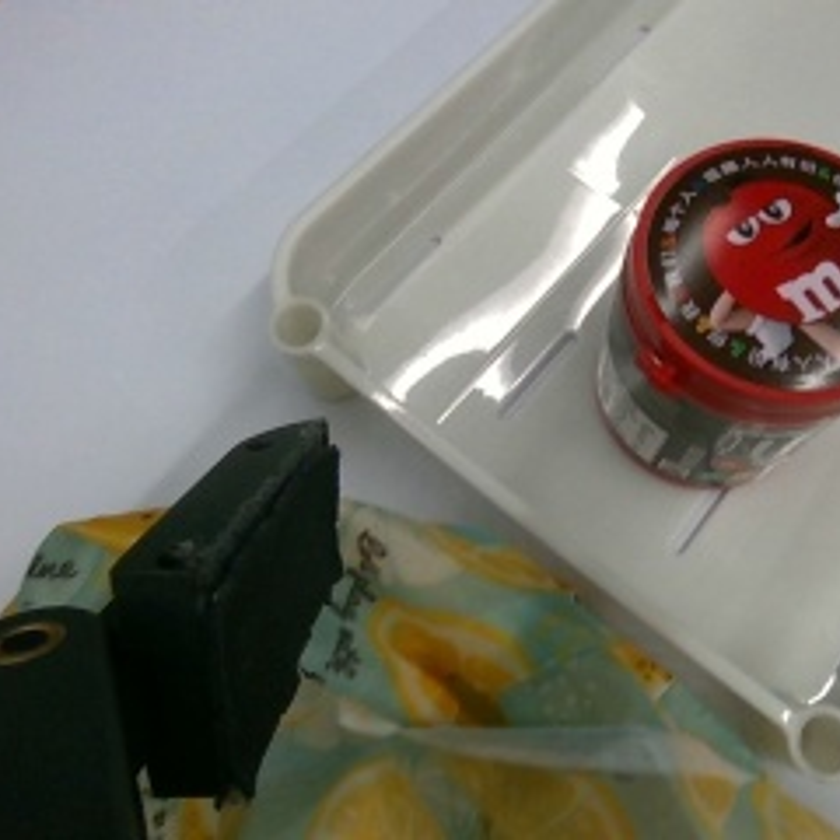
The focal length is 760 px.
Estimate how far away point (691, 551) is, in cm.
22.2
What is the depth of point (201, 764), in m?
0.068
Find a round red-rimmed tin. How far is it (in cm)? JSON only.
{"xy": [775, 288], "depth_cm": 15.9}
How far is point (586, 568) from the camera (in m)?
0.190
